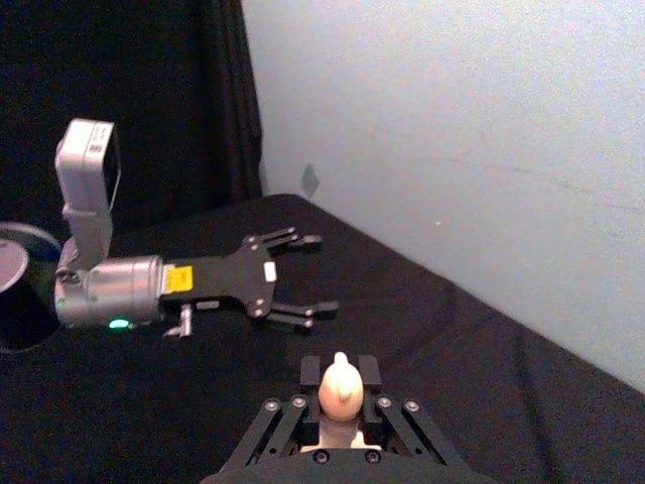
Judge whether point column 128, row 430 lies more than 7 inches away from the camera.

Yes

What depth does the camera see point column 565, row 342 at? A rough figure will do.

Around 44 centimetres

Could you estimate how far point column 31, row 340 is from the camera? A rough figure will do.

Around 31 centimetres

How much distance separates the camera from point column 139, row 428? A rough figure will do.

Around 37 centimetres

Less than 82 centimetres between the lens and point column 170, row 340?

Yes

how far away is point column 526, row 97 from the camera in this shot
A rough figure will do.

Around 40 centimetres

